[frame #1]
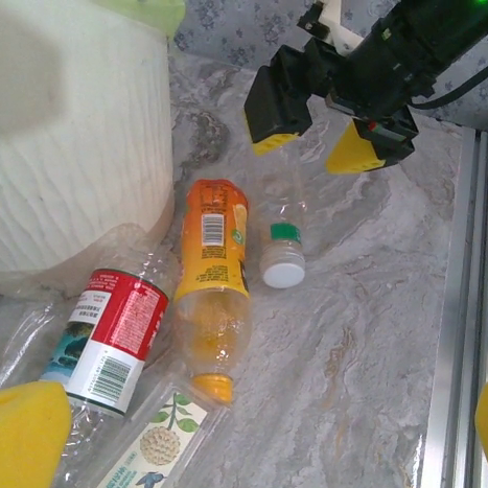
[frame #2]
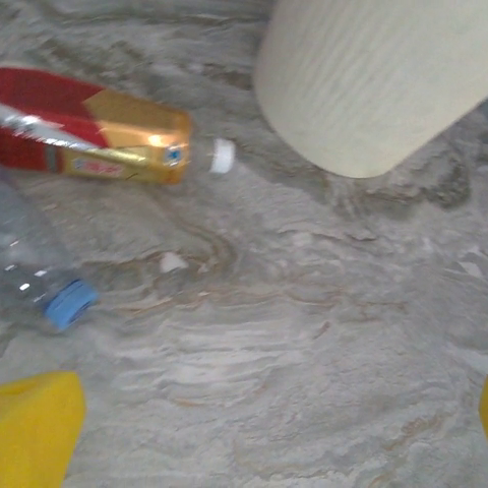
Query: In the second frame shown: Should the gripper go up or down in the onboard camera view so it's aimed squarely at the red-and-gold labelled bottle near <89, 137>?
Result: up
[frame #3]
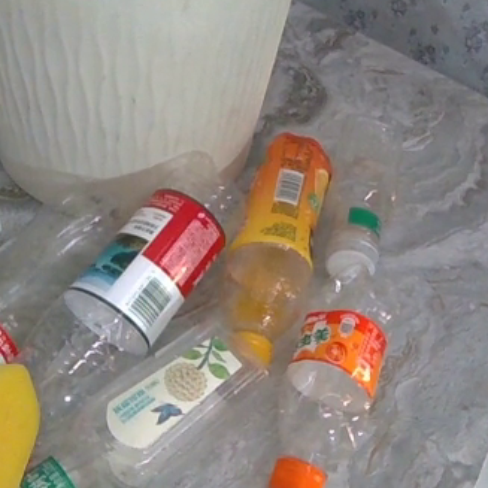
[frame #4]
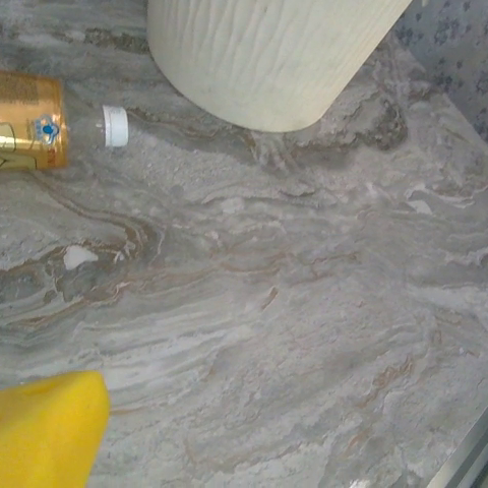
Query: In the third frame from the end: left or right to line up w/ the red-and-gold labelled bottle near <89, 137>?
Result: left
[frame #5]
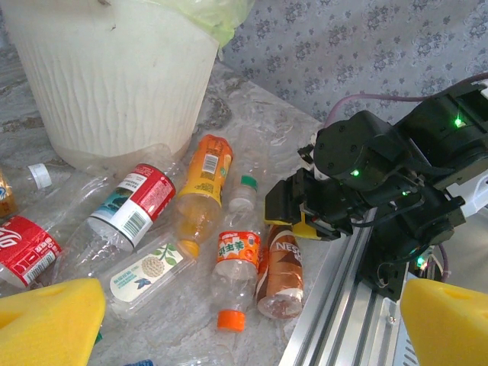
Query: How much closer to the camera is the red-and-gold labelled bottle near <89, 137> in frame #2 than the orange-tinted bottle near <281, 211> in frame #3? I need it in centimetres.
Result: 14.1 cm
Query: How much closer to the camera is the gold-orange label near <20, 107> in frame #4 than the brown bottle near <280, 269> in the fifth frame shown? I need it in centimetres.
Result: 10.5 cm
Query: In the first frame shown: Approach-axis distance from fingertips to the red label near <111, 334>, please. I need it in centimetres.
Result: 15.7 cm
